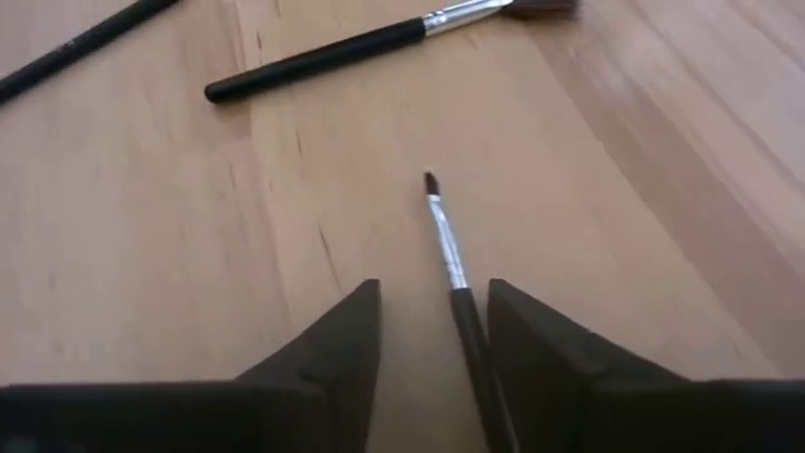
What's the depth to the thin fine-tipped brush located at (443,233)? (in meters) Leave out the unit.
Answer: 0.098
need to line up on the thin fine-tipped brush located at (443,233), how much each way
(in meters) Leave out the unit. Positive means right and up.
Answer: (0.000, 0.020)
